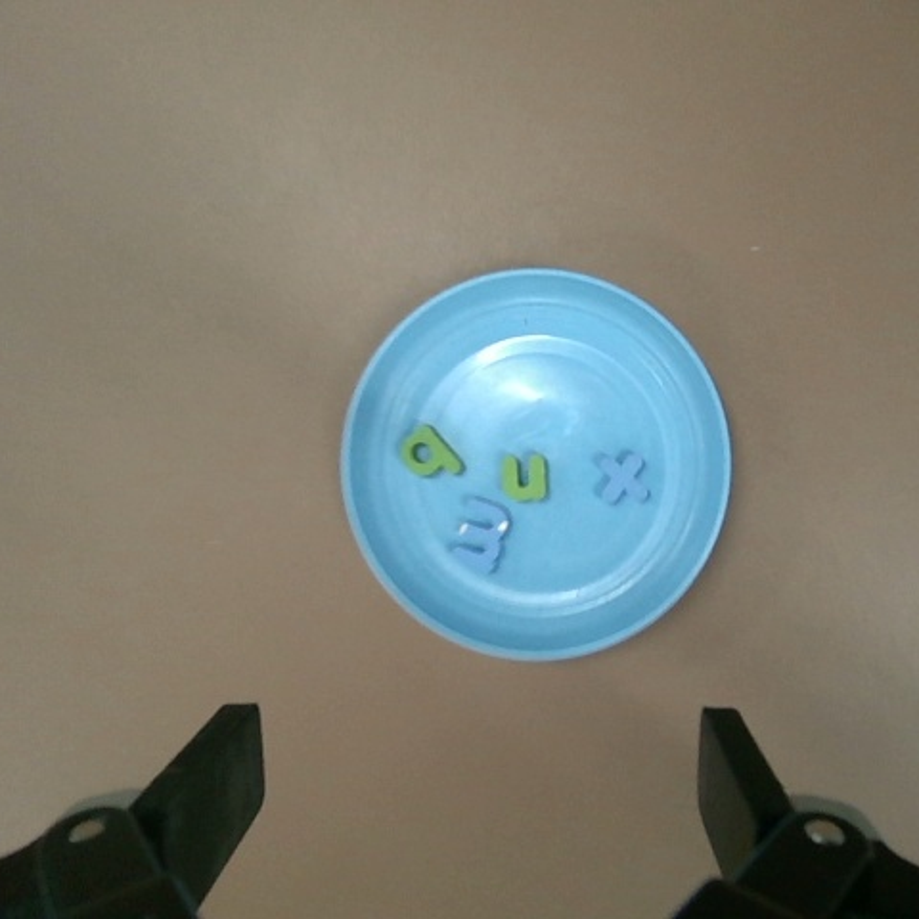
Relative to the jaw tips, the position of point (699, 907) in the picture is lower.
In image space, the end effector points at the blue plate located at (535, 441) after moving up.
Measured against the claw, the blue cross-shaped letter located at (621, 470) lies right.
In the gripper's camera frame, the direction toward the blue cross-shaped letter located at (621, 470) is up.
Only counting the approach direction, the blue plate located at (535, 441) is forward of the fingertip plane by 0.242 meters.
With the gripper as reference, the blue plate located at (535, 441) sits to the right.
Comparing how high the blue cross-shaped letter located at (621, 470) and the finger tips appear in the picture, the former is higher.
